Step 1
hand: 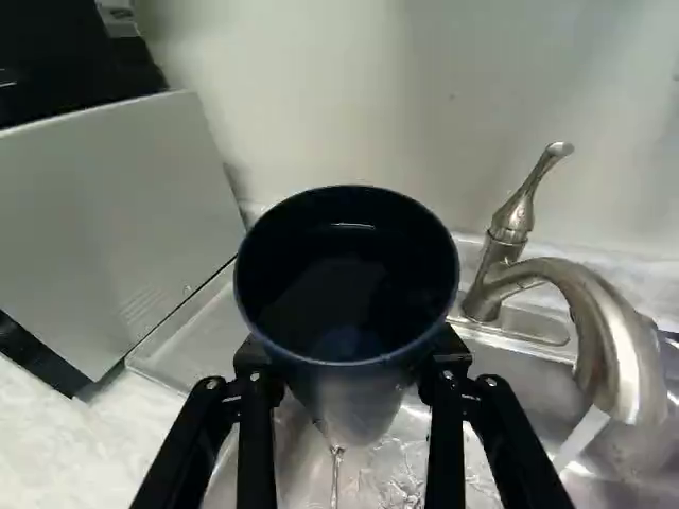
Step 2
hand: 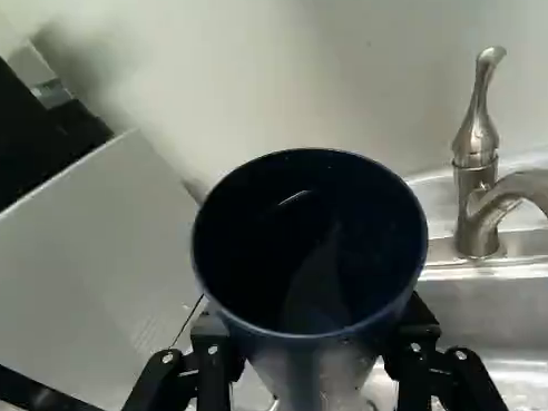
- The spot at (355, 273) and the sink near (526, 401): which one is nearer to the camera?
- The spot at (355, 273).
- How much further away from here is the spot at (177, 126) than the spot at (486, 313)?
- Approximately 7.8 in.
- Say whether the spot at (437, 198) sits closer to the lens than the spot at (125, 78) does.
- Yes.
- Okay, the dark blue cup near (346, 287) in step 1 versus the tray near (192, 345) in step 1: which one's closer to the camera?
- The dark blue cup.
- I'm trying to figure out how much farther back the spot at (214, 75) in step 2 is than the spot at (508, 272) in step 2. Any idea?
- Approximately 5.8 in.
